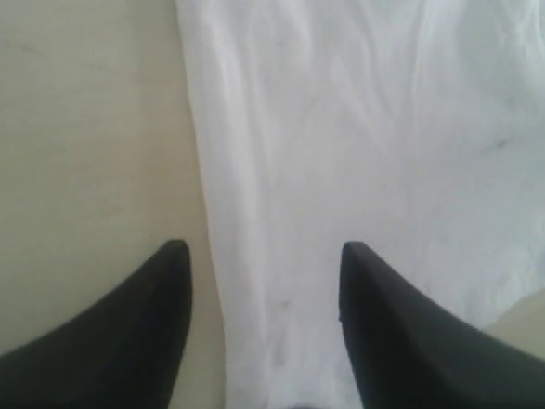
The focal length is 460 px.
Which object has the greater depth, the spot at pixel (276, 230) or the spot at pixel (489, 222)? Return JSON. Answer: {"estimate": "spot at pixel (489, 222)"}
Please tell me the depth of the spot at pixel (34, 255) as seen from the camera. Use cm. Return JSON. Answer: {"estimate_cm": 12}
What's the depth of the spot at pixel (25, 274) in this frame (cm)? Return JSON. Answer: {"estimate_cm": 12}
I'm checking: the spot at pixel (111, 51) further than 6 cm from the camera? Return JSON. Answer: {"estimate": true}
